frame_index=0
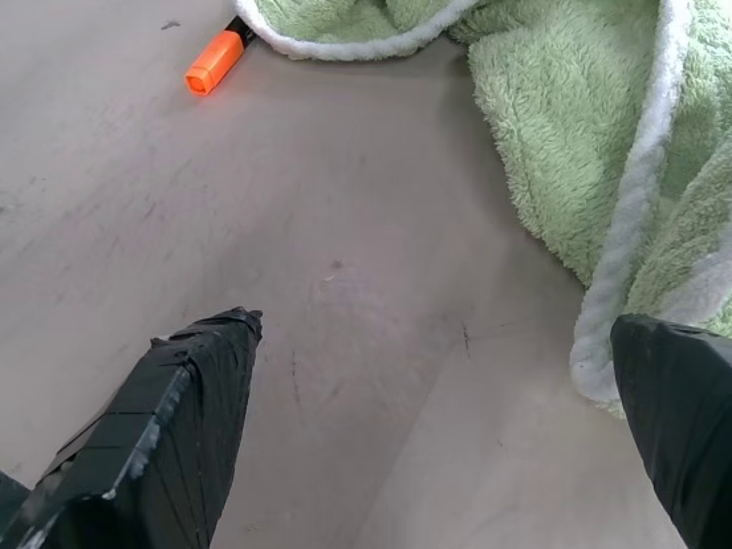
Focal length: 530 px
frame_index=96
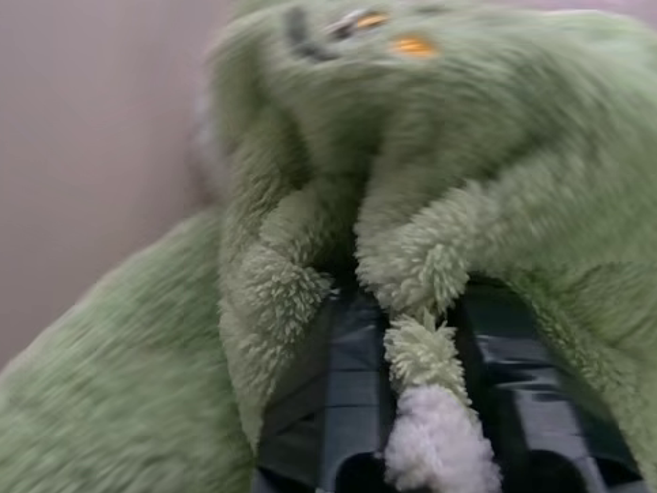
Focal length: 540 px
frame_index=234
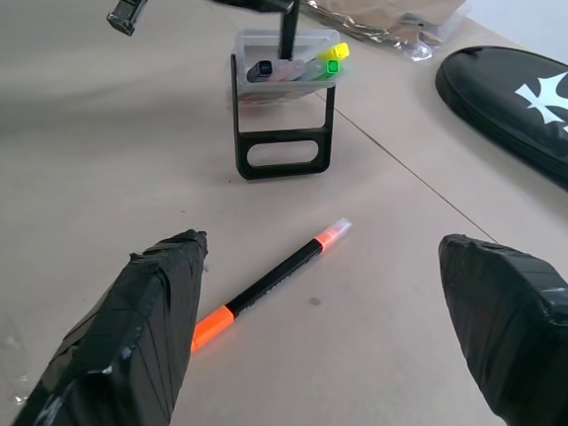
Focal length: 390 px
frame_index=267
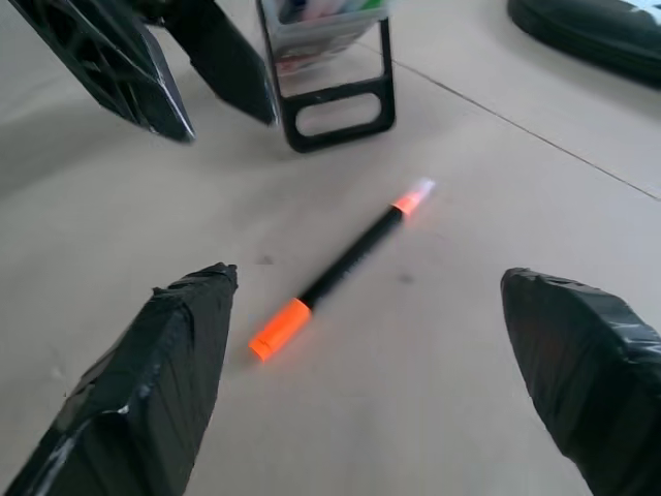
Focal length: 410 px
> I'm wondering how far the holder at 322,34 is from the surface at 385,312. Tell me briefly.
roughly 16.5 cm
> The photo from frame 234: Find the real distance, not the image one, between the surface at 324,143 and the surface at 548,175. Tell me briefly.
It comes to 22.3 cm.
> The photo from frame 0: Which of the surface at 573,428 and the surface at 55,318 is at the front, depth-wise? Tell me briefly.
The nearer one is the surface at 573,428.
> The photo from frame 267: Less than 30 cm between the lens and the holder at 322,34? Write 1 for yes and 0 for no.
1
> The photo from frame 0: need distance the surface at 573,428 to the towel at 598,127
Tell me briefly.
I get 9.5 cm.
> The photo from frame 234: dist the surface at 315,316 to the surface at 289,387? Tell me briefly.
About 4.6 cm, straight-line.
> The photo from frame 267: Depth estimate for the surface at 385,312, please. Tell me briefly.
Roughly 19.5 cm.
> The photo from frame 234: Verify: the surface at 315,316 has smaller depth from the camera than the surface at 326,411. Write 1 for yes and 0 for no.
0
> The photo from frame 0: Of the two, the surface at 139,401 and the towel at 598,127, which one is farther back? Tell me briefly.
I'd go with the towel at 598,127.
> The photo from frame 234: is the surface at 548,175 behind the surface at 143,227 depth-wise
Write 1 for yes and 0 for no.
1
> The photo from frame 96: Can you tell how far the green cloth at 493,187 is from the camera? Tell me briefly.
About 7.2 cm.
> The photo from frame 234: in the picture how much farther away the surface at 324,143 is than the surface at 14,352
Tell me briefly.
11.7 cm.
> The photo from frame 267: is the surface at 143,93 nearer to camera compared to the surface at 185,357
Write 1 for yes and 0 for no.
0
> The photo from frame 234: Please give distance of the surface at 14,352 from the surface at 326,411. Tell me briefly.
~16.9 cm
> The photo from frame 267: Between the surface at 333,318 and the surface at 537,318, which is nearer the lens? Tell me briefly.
It's the surface at 537,318.
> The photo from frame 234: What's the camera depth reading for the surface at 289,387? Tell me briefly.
Estimated at 20.7 cm.
